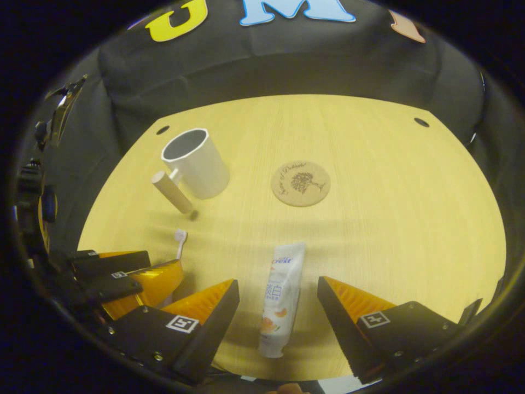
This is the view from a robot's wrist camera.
the round cork coaster breadth	88mm.
range to the toothbrush located at (x=181, y=234)	223mm.
distant one of the white cup, the round cork coaster	The round cork coaster.
